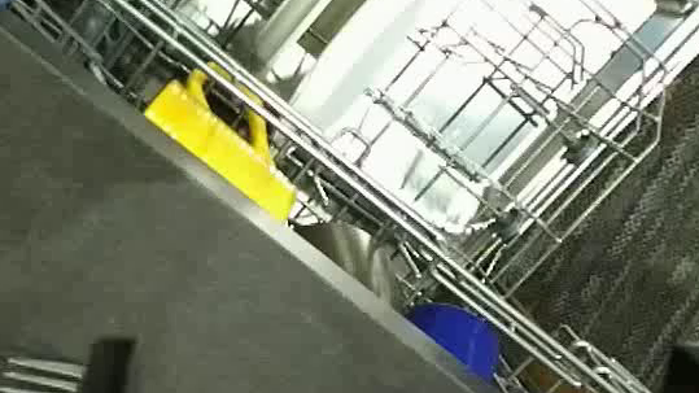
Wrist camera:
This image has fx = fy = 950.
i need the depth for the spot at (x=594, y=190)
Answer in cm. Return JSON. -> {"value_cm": 110.0}
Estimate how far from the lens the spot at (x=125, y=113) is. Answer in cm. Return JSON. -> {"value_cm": 33.8}
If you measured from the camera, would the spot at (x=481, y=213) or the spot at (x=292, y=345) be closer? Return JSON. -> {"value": "spot at (x=292, y=345)"}
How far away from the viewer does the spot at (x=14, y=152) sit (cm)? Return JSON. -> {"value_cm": 32.9}
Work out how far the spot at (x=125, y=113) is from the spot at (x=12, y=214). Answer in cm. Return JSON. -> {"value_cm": 5.5}
